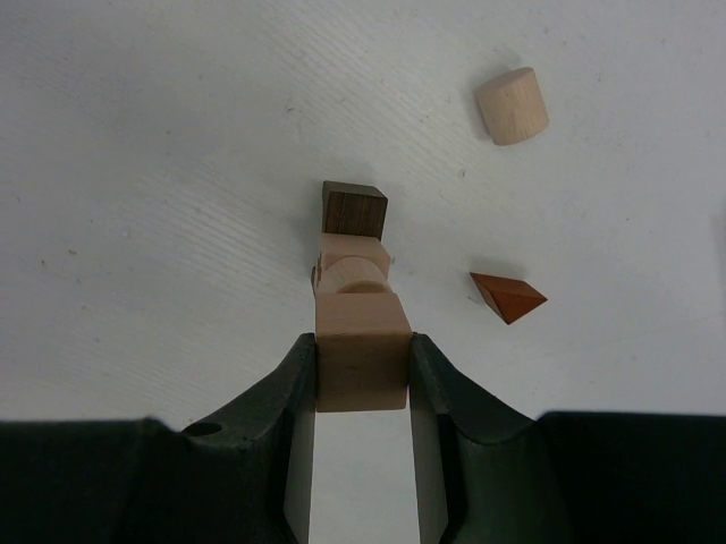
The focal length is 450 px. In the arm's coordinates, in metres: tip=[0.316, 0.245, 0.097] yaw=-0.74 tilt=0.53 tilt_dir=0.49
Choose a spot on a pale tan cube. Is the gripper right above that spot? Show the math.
Pale tan cube: at (363, 368)
Where the gripper would land: (367, 332)
Gap right in the image ≈ -0.005 m
Gap up in the image ≈ 0.000 m
Image right, in the arm's axes = (cos(yaw), sin(yaw)) = (cos(-0.74), sin(-0.74)) = (0.738, -0.674)
Image up, in the arm's axes = (-sin(yaw), cos(yaw)) = (0.674, 0.738)
Move = gap right × image right + gap up × image up = -0.005 × (0.738, -0.674) + 0.000 × (0.674, 0.738) = (-0.004, 0.003) m
Target = tip + move = (0.316, 0.245) + (-0.004, 0.003) = (0.312, 0.248) m
Length of the move = √((-0.004)² + 0.003²) = 0.005 m
Lined up (within 0.02 m)? 0.005 < 0.02, so yes
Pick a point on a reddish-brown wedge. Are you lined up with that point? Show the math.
Reddish-brown wedge: at (507, 297)
Where the gripper would land: (367, 332)
Gap right in the image ≈ 0.096 m
Gap up in the image ≈ -0.031 m (measured parallel to the ground, though from here the point appears above the landing spot)
Image right, in the arm's axes = (cos(yaw), sin(yaw)) = (cos(-0.74), sin(-0.74)) = (0.738, -0.674)
Image up, in the arm's axes = (-sin(yaw), cos(yaw)) = (0.674, 0.738)
Move = gap right × image right + gap up × image up = 0.096 × (0.738, -0.674) + (-0.031) × (0.674, 0.738) = (0.050, -0.088) m
Target = tip + move = (0.316, 0.245) + (0.050, -0.088) = (0.366, 0.157) m
Length of the move = √(0.050² + (-0.088)²) = 0.101 m
Lined up (within 0.02 m)? 0.101 ≥ 0.02, so no
